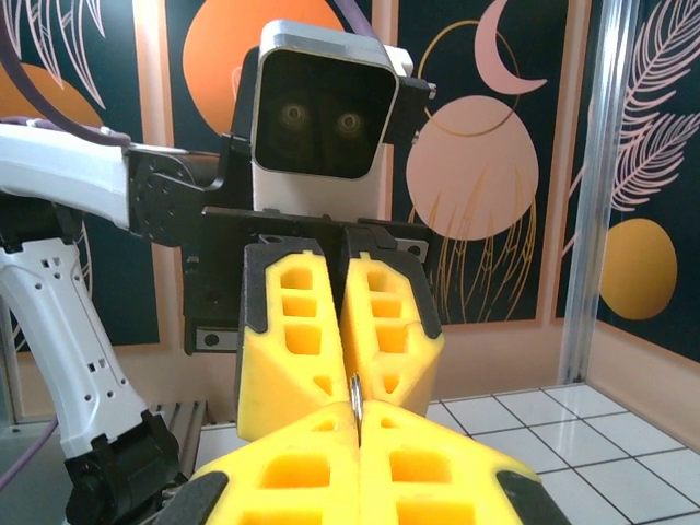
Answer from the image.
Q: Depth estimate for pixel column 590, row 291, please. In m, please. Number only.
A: 0.840
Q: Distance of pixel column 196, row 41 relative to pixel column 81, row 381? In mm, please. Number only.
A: 497
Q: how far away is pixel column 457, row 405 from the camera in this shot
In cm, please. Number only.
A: 74.3
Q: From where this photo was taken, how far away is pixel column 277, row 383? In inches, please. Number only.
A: 4.2
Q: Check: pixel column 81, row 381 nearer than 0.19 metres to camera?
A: no
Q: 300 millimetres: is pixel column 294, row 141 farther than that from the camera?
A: no
